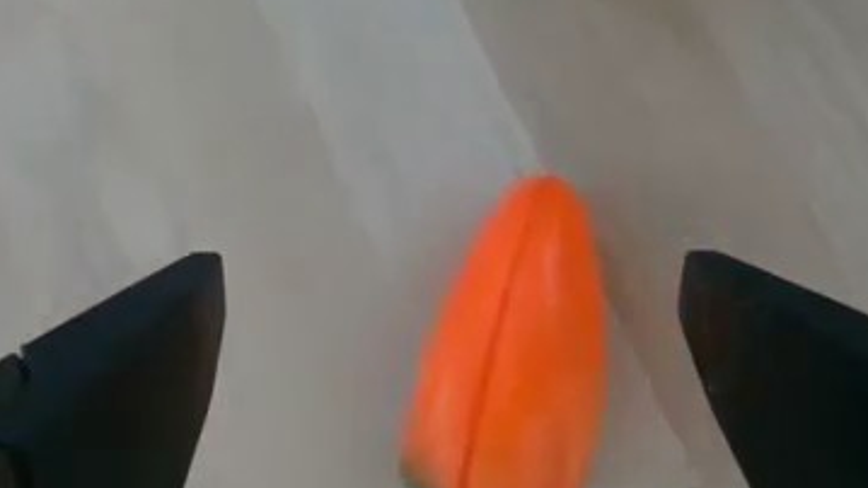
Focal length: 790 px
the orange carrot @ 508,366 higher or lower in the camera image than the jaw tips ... lower
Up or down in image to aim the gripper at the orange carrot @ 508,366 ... down
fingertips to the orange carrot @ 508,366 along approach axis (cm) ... 3
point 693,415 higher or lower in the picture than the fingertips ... lower
